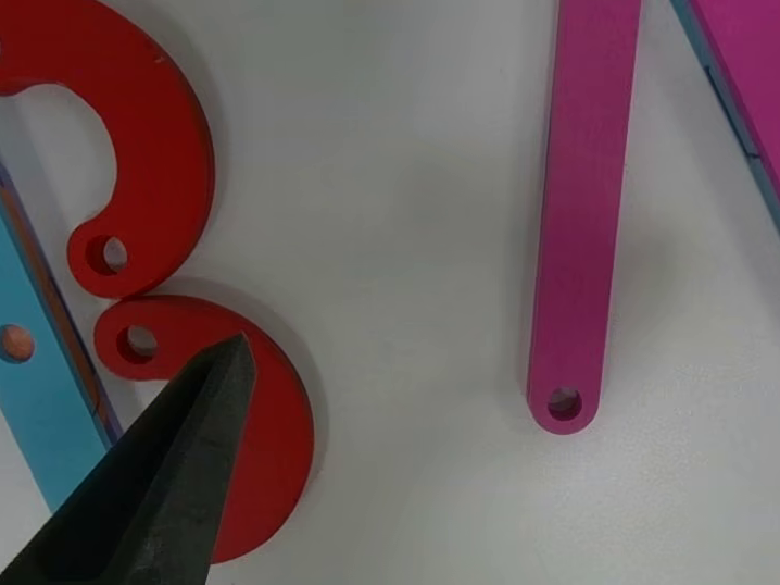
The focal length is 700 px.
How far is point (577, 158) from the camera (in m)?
0.167
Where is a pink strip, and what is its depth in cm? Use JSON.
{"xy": [595, 35], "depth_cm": 16.1}
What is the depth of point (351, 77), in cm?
16.6
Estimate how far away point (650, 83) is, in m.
0.170
